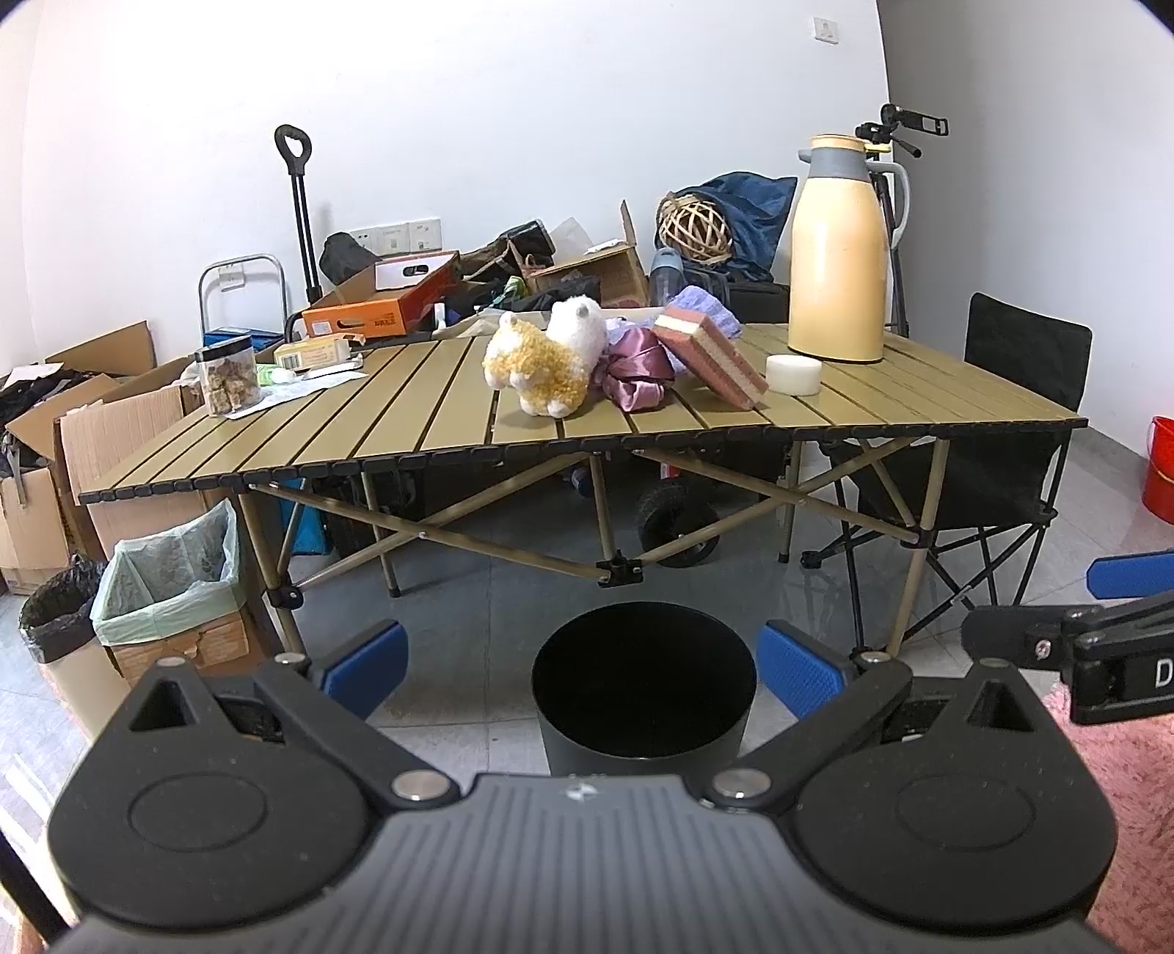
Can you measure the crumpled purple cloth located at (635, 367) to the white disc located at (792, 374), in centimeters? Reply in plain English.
The real-world distance between the crumpled purple cloth located at (635, 367) and the white disc located at (792, 374) is approximately 17.4 cm.
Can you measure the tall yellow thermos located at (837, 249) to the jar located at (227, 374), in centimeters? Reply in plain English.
The real-world distance between the tall yellow thermos located at (837, 249) and the jar located at (227, 374) is approximately 82.0 cm.
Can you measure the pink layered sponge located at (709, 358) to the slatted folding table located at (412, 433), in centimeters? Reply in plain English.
The real-world distance between the pink layered sponge located at (709, 358) and the slatted folding table located at (412, 433) is approximately 27.4 cm.
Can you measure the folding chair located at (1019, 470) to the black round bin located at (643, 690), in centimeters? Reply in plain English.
The real-world distance between the folding chair located at (1019, 470) and the black round bin located at (643, 690) is approximately 75.0 cm.
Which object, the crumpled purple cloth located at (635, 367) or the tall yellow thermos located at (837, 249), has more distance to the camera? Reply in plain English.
In this photo, of the crumpled purple cloth located at (635, 367) and the tall yellow thermos located at (837, 249), the more distant one is the tall yellow thermos.
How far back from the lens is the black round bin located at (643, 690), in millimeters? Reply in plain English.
From the lens, the black round bin located at (643, 690) is about 647 mm away.
